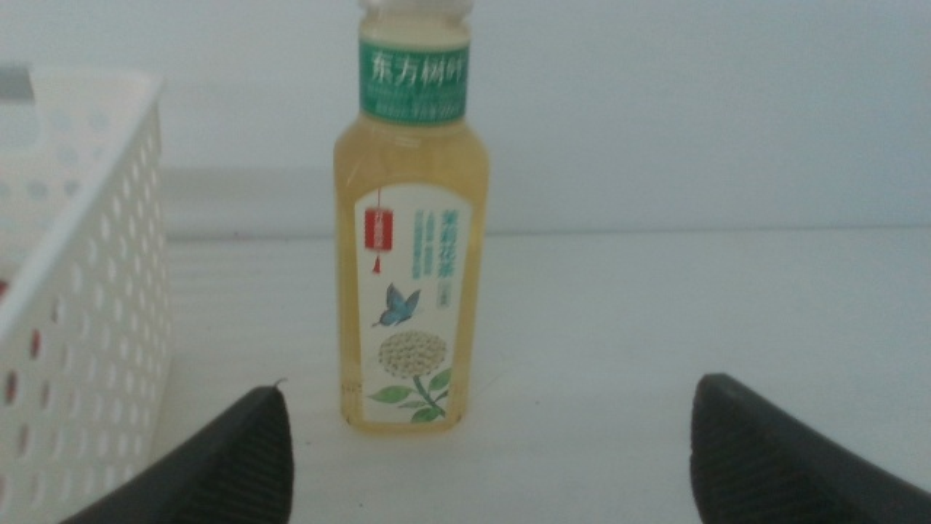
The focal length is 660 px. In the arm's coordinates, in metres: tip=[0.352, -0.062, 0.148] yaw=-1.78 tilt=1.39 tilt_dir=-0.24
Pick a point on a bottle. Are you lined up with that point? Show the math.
Bottle: pixel (409, 152)
Spot straight below the gripper: below the image
Offset right in the image ≈ -0.023 m
Offset up in the image ≈ 0.135 m
Image right, in the arm's axes = (cos(yaw), sin(yaw)) = (cos(-1.78), sin(-1.78)) = (-0.208, -0.978)
Image up, in the arm's axes = (-sin(yaw), cos(yaw)) = (0.978, -0.208)
Move = offset right * image right + offset up * image up = -0.023 * (-0.208, -0.978) + 0.135 * (0.978, -0.208) = (0.137, -0.006) m
New position = tip + move = (0.352, -0.062) + (0.137, -0.006) = (0.489, -0.068) m
Length of the move = sqrt(0.137^2 + (-0.006)^2) = 0.137 m
Lined up (within 0.02 m)? 0.137 >= 0.02, so no
